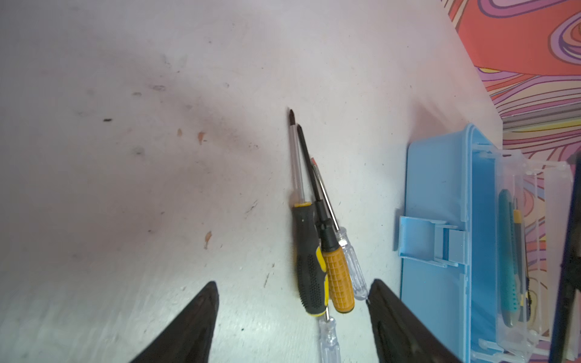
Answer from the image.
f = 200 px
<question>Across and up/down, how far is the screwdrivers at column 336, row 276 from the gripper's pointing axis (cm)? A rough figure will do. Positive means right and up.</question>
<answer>(4, -6)</answer>
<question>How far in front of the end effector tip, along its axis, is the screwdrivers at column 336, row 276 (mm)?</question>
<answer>61</answer>
